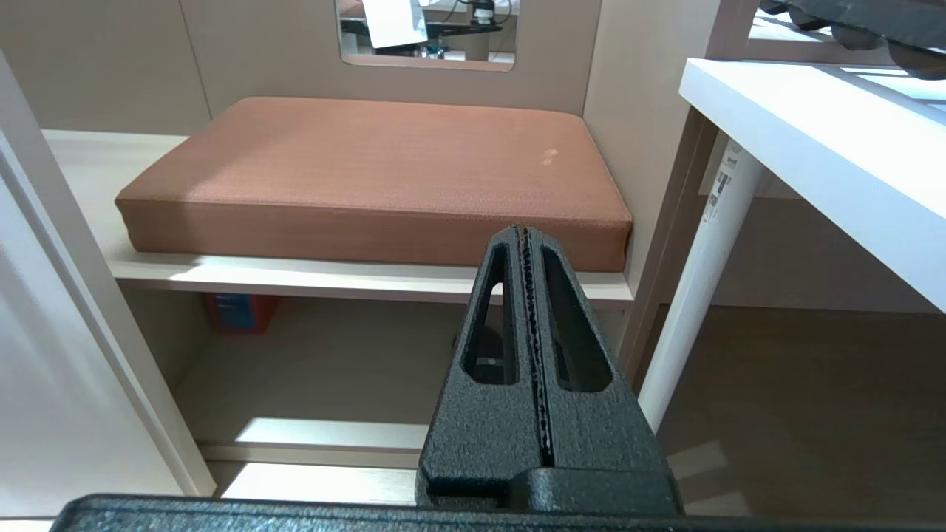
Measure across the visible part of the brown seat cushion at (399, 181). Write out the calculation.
Physical size: about 64.3 cm
Opposite edges: (144, 171), (617, 191)
Size in pixels = sqrt((617 - 144)^2 + (191 - 171)^2) = 473 px
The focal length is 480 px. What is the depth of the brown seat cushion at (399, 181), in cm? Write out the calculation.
Distance = focal length * physical size / size in pixels = 480 * 64.3 / 473 = 65.3 cm
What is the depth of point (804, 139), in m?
0.285
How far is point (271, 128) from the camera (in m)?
0.778
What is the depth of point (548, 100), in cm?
94.0
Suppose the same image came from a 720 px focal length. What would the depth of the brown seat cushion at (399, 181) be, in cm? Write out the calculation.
Distance = focal length * physical size / size in pixels = 720 * 64.3 / 473 = 97.9 cm
